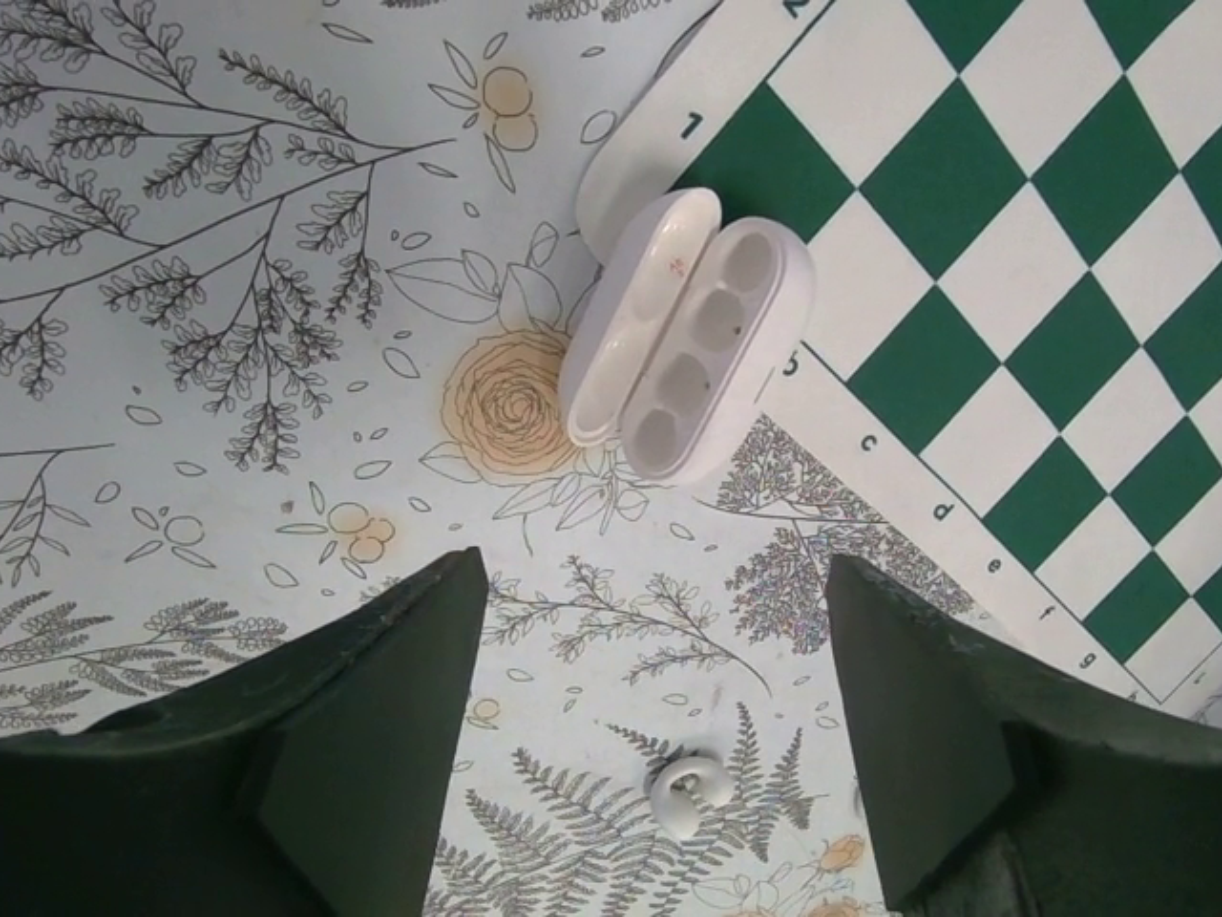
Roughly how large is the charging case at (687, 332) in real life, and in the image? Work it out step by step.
Physical size ≈ 6.3 cm
Opposite edges: (626, 455), (745, 218)
Apparent size = √((745 - 626)² + (455 - 218)²) = 265 px
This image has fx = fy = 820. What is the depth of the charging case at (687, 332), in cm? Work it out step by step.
Distance from the camera = focal length × physical size / apparent size = 820 × 6.3 / 265 = 19.5 cm
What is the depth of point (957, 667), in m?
0.091
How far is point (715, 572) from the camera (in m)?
0.243
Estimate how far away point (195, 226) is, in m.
0.169
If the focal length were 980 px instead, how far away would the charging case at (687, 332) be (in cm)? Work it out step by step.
Distance from the camera = focal length × physical size / apparent size = 980 × 6.3 / 265 = 23.3 cm
